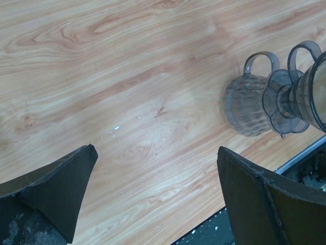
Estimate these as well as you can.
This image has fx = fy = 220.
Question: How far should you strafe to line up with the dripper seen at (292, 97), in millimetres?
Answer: 167 mm right or so.

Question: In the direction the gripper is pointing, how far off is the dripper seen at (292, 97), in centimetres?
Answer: Roughly 11.2 cm ahead of the tips.

